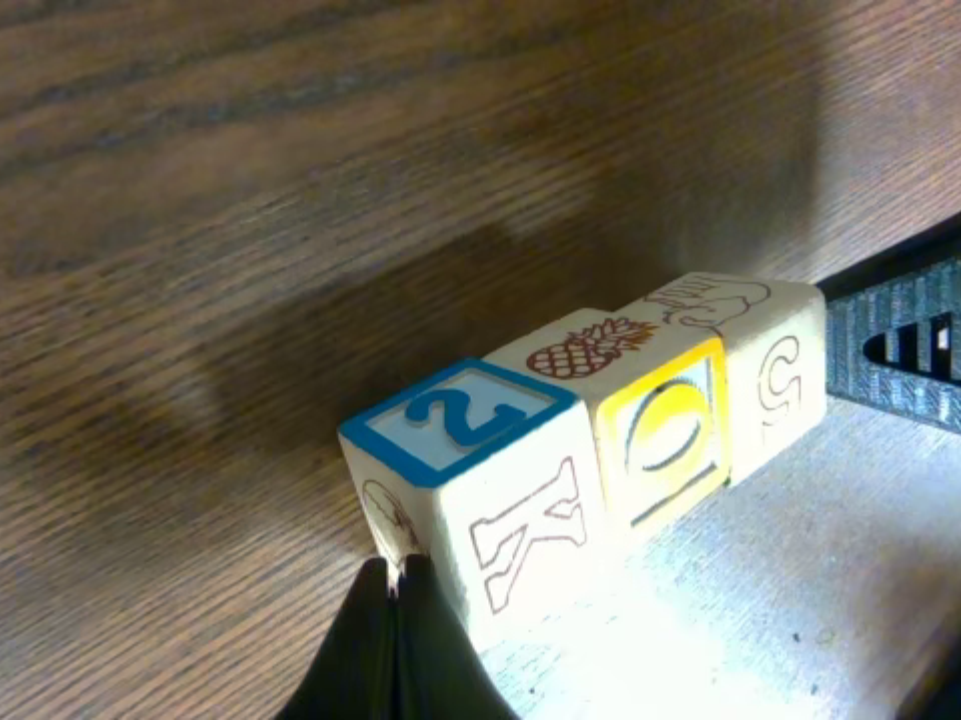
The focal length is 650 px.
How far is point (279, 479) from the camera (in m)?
0.107
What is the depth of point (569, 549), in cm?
9.9
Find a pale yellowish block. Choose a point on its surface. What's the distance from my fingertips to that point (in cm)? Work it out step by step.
Where the fingertips would meet: at (394, 592), depth ≈ 9.5 cm
Pale yellowish block: at (763, 313), depth ≈ 11.5 cm
Ahead = object depth − fingertip depth = 11.5 − 9.5 = 2.0 cm
Right of the fingertips ≈ 6.5 cm
Down from the fingertips ≈ -4.3 cm
Distance = √(ahead² + right² + down²) = √(2.0² + 6.5² + (-4.3)²) = 8.0 cm
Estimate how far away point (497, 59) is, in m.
0.110
